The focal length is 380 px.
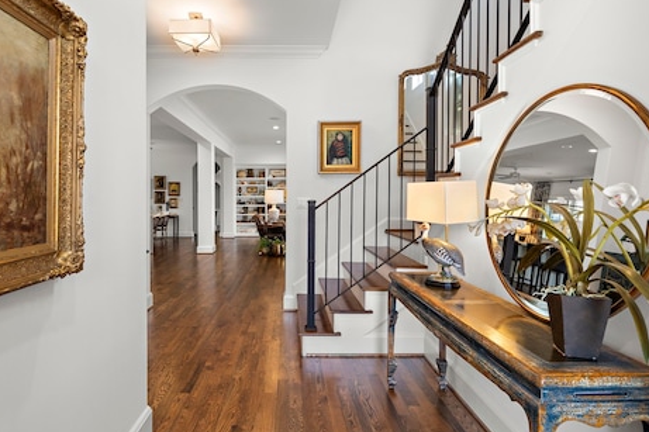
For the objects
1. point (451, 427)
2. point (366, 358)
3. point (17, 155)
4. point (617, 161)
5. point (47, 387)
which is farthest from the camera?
point (366, 358)

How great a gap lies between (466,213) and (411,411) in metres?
1.22

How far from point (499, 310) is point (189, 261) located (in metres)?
6.53

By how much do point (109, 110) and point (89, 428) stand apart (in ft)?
3.99

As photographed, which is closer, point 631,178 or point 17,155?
point 17,155

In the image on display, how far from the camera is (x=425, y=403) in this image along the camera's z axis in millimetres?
2470

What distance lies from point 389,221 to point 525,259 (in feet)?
8.69

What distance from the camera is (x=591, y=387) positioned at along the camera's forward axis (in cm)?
116

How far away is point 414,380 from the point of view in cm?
277

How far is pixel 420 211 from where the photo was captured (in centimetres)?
230

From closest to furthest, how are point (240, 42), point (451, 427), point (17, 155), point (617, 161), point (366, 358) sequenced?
point (17, 155) → point (617, 161) → point (451, 427) → point (366, 358) → point (240, 42)

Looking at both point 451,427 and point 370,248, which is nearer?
point 451,427

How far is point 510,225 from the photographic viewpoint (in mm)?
1560

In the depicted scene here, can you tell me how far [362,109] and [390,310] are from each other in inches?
93.3

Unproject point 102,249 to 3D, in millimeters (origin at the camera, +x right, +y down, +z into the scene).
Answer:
(-885, 132, 1461)

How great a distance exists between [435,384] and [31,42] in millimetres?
2837

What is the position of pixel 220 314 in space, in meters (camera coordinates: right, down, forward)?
(-1.13, 1.04, 4.06)

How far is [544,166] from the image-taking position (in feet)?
5.58

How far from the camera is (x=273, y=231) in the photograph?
8285 millimetres

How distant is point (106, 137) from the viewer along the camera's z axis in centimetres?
147

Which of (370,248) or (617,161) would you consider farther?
(370,248)

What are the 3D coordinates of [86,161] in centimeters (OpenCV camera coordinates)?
(-86, -20, 132)

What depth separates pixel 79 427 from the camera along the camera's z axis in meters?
1.32
